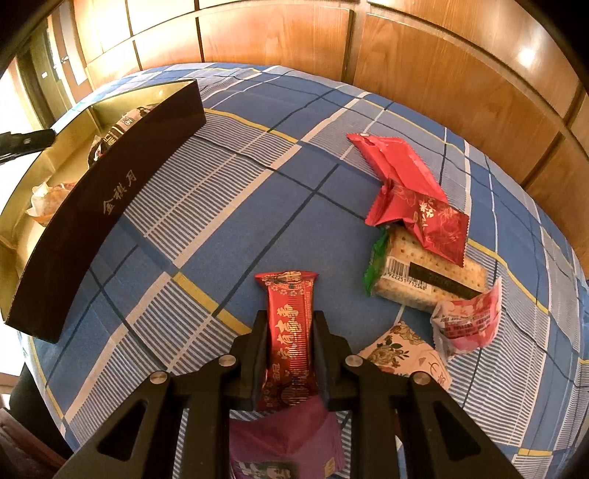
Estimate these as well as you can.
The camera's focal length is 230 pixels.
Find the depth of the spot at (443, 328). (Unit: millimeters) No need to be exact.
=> 100
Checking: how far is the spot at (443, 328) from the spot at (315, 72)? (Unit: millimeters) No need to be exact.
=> 447
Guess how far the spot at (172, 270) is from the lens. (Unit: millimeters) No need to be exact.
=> 130
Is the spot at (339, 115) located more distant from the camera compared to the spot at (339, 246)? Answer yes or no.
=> yes
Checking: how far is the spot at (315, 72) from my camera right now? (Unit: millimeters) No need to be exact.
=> 318
